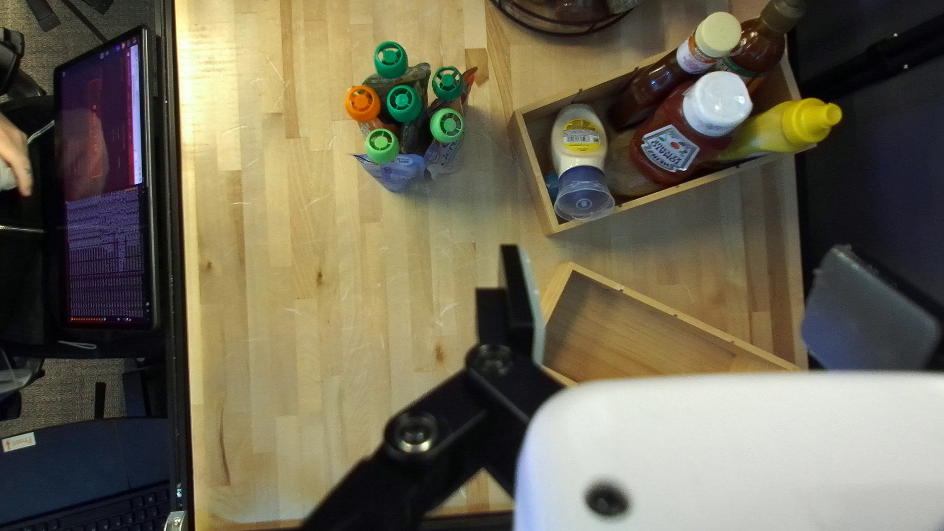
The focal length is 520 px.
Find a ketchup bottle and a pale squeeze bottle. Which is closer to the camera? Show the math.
Ketchup bottle: pixel (679, 133), depth ≈ 49.4 cm
Pale squeeze bottle: pixel (580, 158), depth ≈ 55.4 cm
Depths: 49.4 < 55.4
Answer: ketchup bottle
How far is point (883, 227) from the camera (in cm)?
71.8
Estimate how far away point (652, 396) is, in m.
0.08
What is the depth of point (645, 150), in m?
0.56
